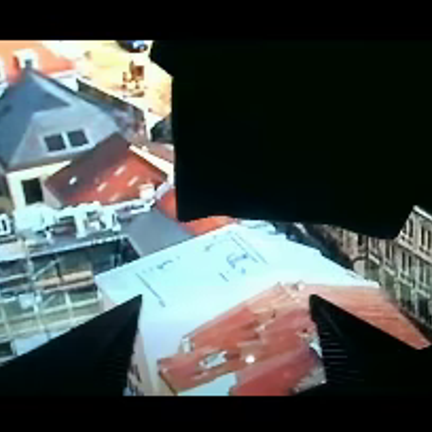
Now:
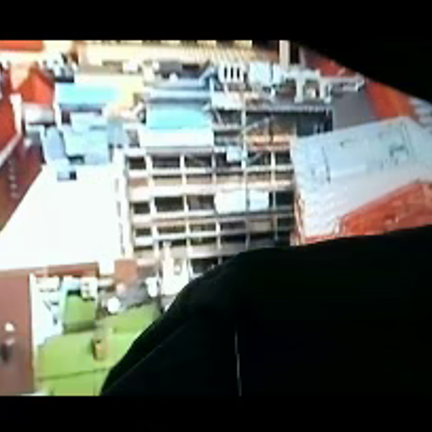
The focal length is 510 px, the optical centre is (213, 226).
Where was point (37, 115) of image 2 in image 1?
out of view
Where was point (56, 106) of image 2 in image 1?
out of view
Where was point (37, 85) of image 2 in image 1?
out of view
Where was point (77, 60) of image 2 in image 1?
out of view
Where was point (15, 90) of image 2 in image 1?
out of view
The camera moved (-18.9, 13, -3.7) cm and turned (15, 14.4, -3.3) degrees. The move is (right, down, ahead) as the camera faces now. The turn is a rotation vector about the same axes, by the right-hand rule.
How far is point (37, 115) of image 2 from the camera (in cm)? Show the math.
Match in image 1: out of view, so can't triangulate
Depth ≈ 22.5 cm
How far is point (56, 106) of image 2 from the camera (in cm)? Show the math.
Match in image 1: out of view, so can't triangulate
Depth ≈ 22.6 cm
